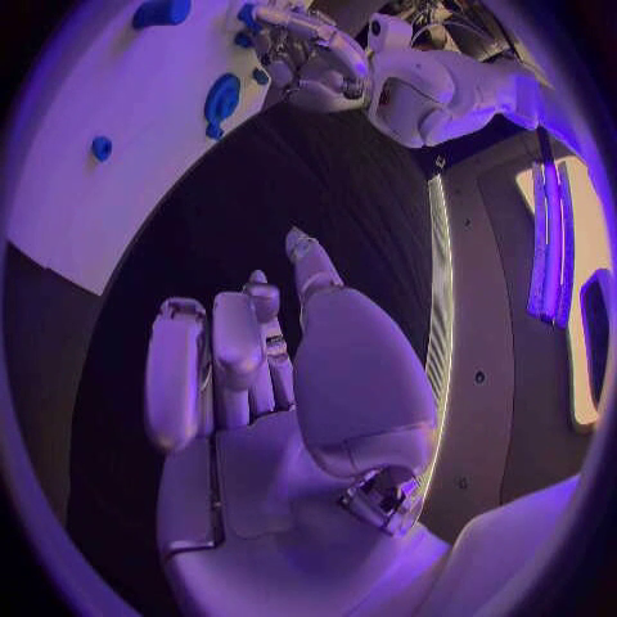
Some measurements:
Which of the spot at 397,261 and the spot at 433,266 is at the greater distance from the camera?
Answer: the spot at 433,266
How long would a straight line from the spot at 288,178 to the spot at 387,280 be?
Answer: Straight line: 76 cm.
Depth estimate for the spot at 341,208, please.
Answer: The camera is 84 cm from the spot at 341,208.
Is the spot at 387,280 less than 50 cm away from where the picture was taken? (yes/no)
Answer: no
Looking at this photo, is the spot at 441,298 or the spot at 288,178 farther from where the picture was taken?
Answer: The spot at 441,298, by depth.
Find the distance between the spot at 232,280 and the camera.
Answer: Roughly 56 cm from the viewpoint.
Calculate the distance from the spot at 433,266 to the spot at 441,298.
Answer: I get 31 cm.
